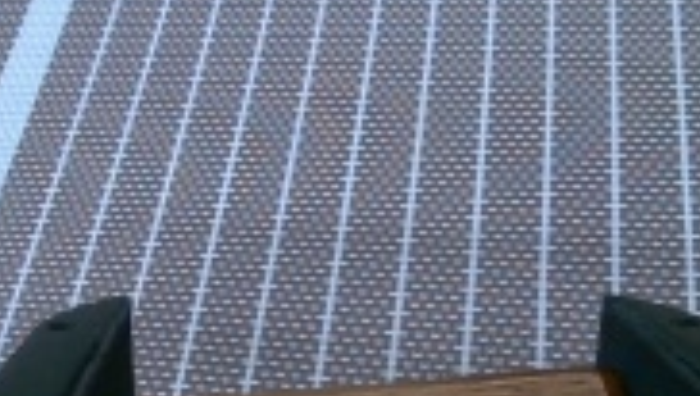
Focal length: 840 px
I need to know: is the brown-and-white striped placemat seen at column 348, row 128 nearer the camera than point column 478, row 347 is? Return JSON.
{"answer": false}

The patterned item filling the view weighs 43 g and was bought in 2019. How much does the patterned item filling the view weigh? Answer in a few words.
43 g

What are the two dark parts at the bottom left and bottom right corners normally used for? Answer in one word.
Gripping

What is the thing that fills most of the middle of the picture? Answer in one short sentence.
It looks like a woven placemat with thin pale stripes.

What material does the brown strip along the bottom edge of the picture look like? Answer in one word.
Wood

